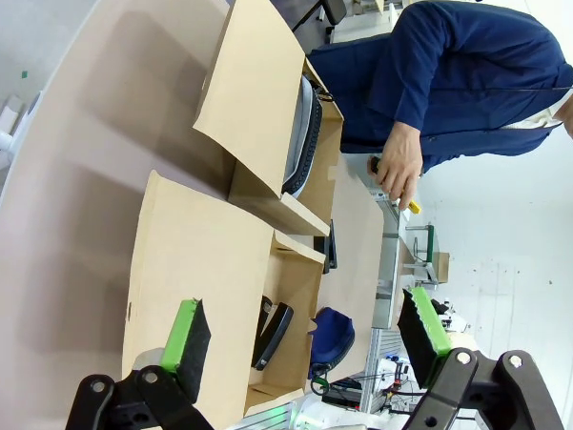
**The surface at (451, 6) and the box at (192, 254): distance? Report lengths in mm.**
681

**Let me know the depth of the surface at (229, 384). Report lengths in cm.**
34.8

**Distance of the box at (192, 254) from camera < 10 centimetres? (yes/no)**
no

